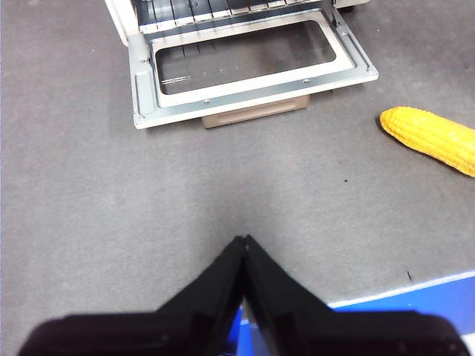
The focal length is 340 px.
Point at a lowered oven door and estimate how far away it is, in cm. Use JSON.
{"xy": [245, 96], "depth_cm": 38.9}
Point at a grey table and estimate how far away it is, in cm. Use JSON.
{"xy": [111, 207], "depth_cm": 38.4}
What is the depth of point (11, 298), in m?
0.342
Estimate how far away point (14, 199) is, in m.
0.396
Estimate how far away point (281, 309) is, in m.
0.078
